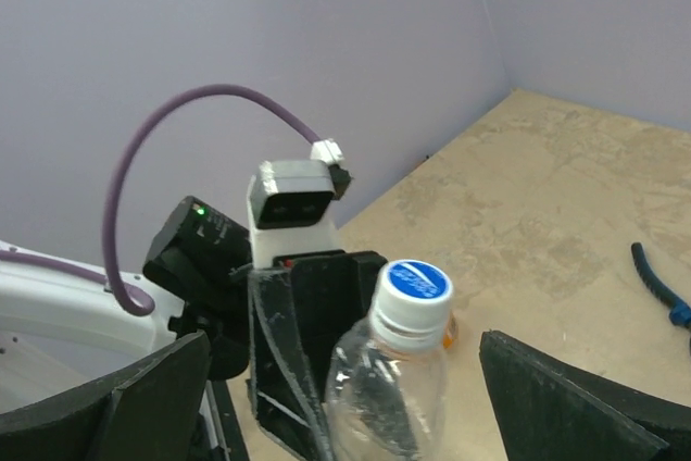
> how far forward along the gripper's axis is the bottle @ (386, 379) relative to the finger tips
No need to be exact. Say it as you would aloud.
Two centimetres.
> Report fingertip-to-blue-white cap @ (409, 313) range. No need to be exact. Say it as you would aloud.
Four centimetres.
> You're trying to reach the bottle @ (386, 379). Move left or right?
Right.
